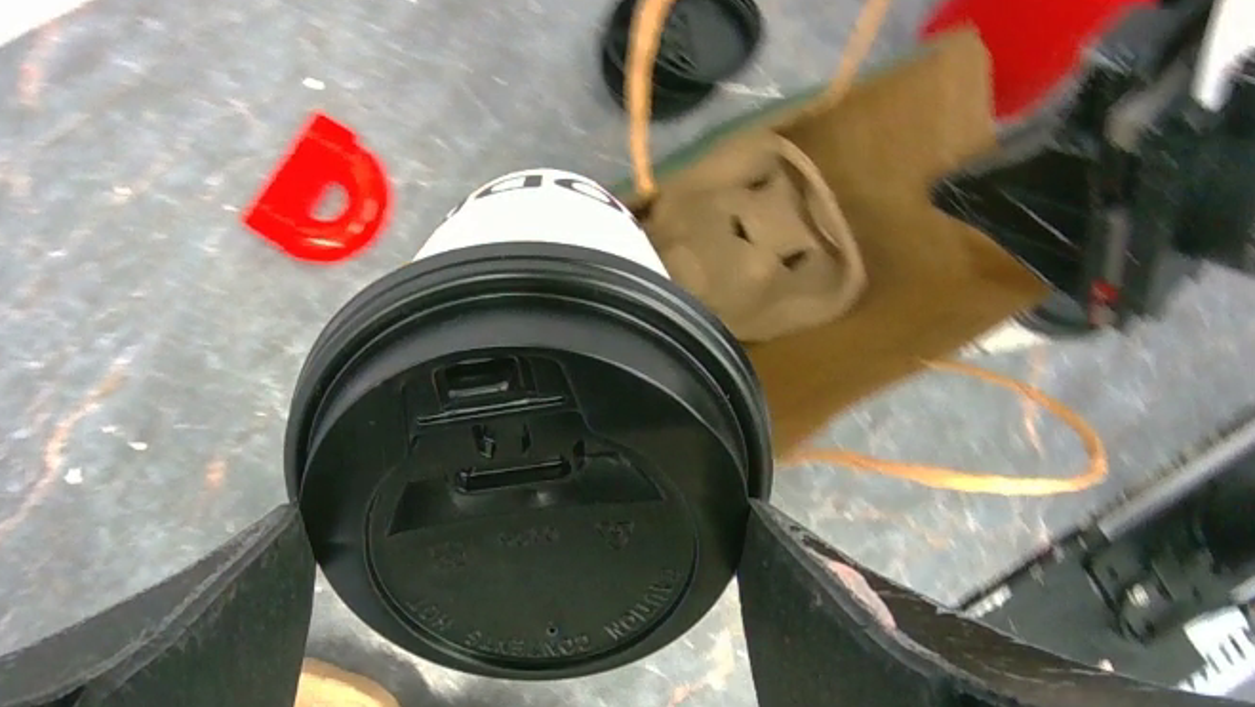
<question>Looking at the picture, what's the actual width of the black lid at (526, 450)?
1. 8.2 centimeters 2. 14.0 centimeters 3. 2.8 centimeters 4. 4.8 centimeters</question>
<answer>1. 8.2 centimeters</answer>
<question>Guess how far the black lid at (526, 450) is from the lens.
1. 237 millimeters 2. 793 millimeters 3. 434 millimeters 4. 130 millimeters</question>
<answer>4. 130 millimeters</answer>
